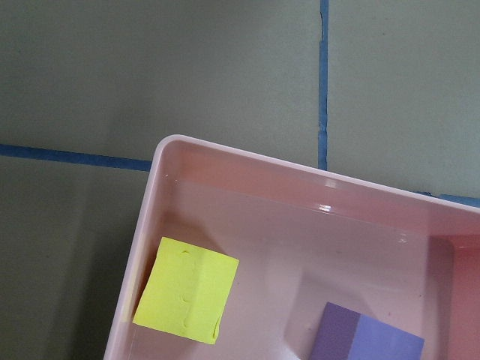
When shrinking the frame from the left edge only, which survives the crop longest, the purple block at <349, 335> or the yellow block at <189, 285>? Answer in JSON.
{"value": "the purple block"}

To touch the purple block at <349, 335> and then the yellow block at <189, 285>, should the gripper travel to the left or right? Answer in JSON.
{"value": "left"}

